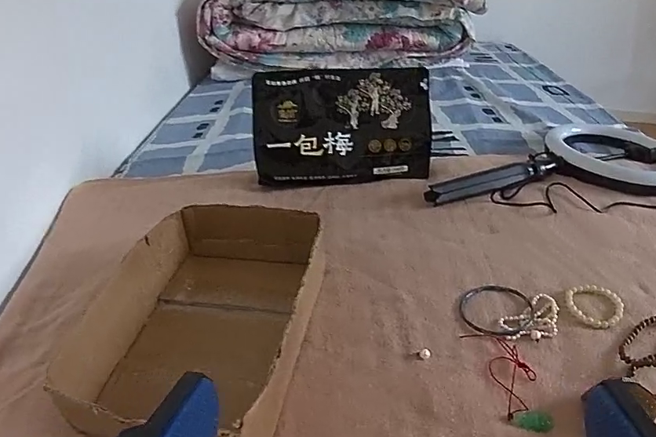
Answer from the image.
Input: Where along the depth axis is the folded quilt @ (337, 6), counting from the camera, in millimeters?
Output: 1116 millimeters
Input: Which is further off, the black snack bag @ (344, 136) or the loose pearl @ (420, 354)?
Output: the black snack bag
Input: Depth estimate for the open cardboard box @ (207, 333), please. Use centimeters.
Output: 40.3 centimeters
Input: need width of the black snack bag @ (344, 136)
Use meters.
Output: 0.152 meters
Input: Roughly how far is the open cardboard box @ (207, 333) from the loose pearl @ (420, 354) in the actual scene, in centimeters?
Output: 18.9 centimeters
